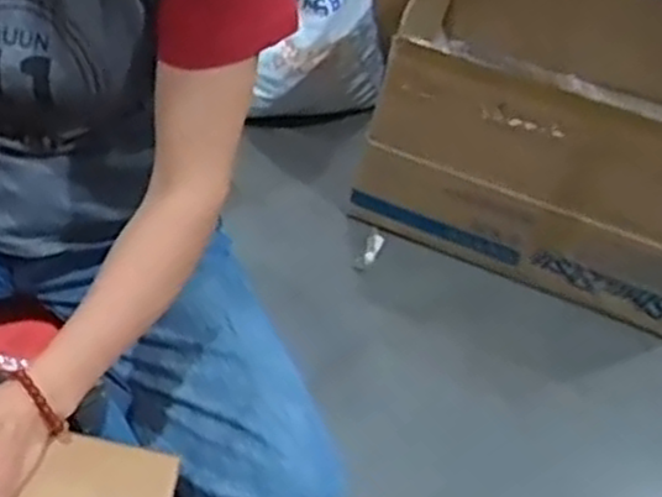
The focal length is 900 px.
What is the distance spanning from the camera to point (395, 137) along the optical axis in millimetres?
1383

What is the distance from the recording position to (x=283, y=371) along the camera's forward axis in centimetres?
75.3

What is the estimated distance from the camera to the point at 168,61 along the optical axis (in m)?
0.660

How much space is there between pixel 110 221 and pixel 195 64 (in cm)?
20.3

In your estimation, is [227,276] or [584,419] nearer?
[227,276]

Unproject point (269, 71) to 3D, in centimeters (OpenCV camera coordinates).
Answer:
(-10.9, -30.0, 155.6)

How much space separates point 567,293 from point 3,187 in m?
0.977

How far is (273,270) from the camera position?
1.431m

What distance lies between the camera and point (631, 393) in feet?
4.574

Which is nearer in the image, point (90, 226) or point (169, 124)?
point (169, 124)

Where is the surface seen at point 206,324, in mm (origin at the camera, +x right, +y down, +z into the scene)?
(-109, 66, 773)

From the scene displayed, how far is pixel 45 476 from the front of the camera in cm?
61.5

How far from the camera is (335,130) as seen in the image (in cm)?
165.5

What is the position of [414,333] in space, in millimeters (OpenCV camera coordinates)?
(124, 132, 1414)

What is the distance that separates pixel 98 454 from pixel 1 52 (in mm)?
317

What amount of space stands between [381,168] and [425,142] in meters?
0.096

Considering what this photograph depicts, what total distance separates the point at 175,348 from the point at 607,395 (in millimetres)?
836

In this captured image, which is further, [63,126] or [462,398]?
[462,398]

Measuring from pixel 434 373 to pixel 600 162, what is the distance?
0.381m

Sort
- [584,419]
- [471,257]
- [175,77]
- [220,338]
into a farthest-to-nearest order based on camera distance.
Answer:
[471,257], [584,419], [220,338], [175,77]

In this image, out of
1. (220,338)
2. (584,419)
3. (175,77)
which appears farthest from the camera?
(584,419)

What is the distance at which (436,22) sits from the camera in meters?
1.614

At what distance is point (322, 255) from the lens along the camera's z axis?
57.13 inches
